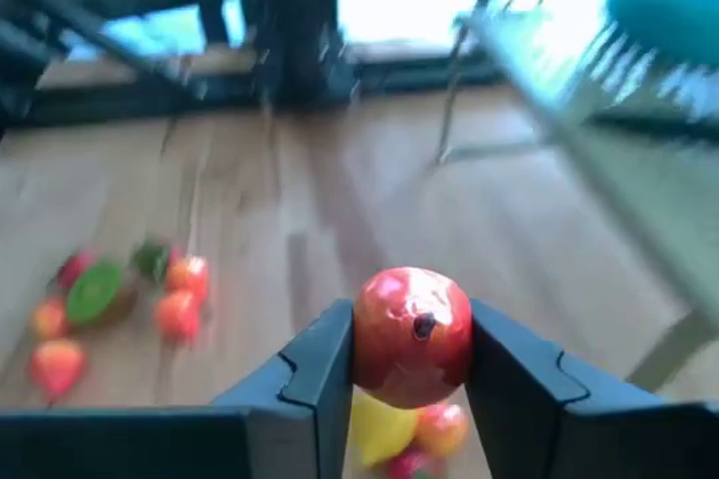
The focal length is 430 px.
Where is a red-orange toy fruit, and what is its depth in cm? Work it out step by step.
Location: (177, 310)
Opposite edges: (177, 292), (177, 339)
Apparent size = 339 - 292 = 47 px
Physical size: about 3.6 cm
Depth = focal length * physical size / apparent size = 430 * 3.6 / 47 = 32.9 cm
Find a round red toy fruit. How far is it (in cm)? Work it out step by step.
Location: (410, 305)
Opposite edges: (412, 268), (412, 407)
Apparent size = 407 - 268 = 139 px
Physical size: about 3.0 cm
Depth = focal length * physical size / apparent size = 430 * 3.0 / 139 = 9.3 cm
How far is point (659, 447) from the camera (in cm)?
4.1
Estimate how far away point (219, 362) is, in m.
0.31
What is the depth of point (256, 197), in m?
0.43
